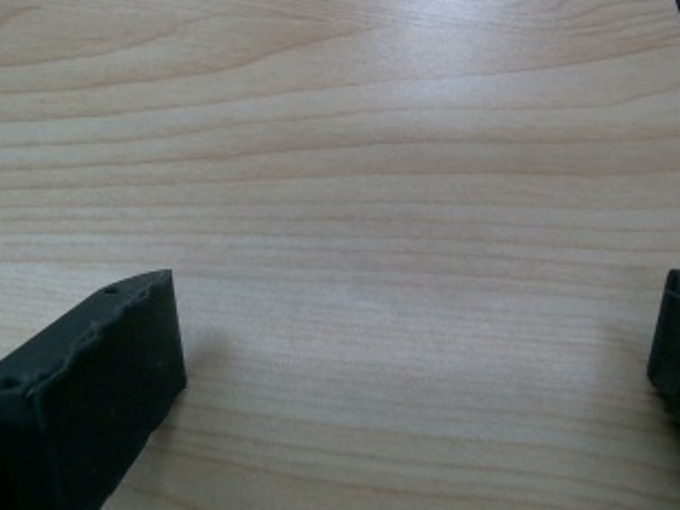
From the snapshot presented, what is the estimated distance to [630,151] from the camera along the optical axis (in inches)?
4.54

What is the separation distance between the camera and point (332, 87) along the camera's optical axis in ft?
0.43

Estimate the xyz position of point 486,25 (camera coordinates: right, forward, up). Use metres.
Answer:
(0.044, 0.139, 0.068)

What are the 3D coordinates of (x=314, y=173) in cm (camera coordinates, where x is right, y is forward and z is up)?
(-0.6, 11.8, 2.0)

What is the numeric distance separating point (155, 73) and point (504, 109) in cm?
9.6

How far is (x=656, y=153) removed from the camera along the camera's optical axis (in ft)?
0.38

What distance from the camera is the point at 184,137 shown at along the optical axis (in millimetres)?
126

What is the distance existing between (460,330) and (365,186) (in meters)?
0.04

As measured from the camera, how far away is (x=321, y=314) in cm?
10.2

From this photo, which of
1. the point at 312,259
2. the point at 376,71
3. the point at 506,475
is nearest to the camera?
the point at 506,475

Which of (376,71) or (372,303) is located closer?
(372,303)

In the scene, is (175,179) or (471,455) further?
(175,179)

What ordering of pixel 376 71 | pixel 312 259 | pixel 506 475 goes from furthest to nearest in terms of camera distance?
pixel 376 71 → pixel 312 259 → pixel 506 475

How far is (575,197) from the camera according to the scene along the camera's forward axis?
11.0cm

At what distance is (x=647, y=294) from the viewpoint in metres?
0.10

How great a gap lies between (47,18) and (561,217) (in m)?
0.16

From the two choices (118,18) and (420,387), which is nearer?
(420,387)

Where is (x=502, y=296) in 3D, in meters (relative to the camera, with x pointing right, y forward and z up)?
(0.035, 0.101, -0.009)

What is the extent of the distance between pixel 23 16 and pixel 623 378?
0.626 ft

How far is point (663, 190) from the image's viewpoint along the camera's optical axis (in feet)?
0.36

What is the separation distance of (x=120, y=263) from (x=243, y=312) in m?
0.03

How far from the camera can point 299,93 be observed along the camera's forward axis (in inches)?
5.15

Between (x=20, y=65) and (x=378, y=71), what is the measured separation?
0.10 m
